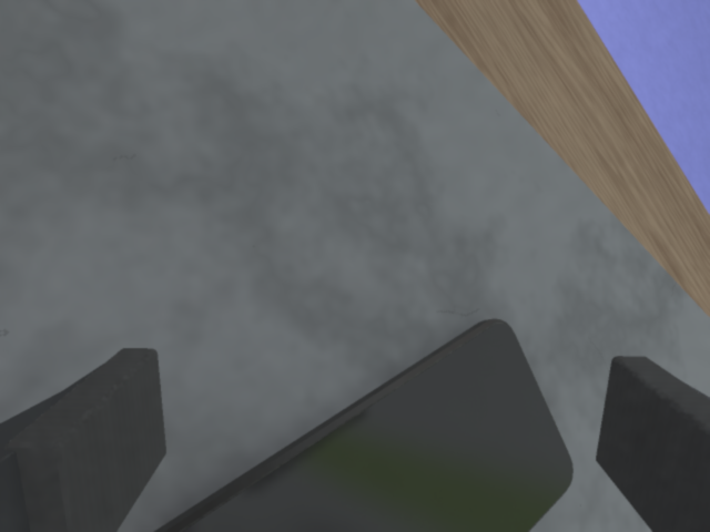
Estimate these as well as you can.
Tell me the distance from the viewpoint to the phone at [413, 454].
The picture puts the phone at [413, 454] at a depth of 14.7 centimeters.
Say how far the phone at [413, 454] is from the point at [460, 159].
The phone at [413, 454] and the point at [460, 159] are 12.1 centimeters apart.
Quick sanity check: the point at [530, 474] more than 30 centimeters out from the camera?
No.
